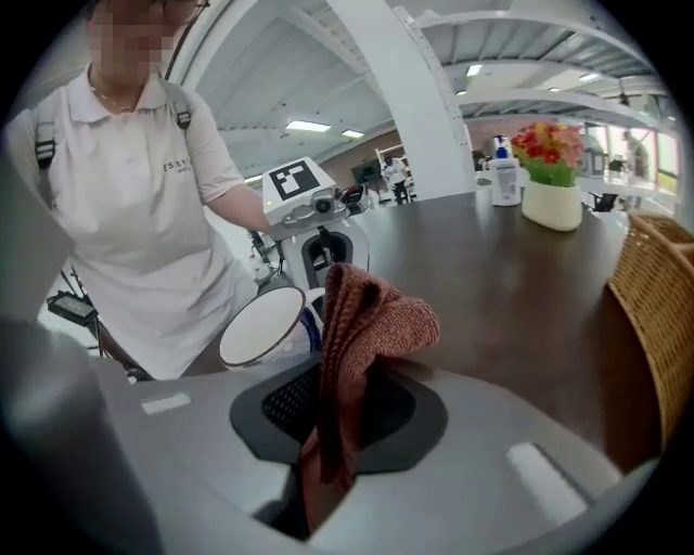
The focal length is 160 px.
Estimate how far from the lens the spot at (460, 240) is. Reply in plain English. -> That's 269mm.
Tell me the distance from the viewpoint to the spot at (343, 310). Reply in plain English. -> I'd say 85mm.
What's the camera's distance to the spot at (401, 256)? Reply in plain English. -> 302mm, roughly.
